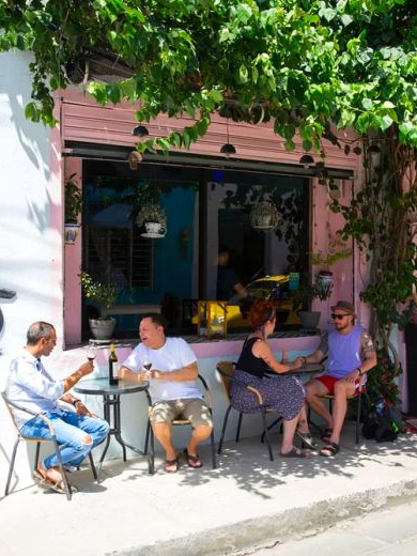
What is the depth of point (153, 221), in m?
7.043
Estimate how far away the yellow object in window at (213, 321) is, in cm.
729.3
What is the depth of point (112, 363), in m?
6.062
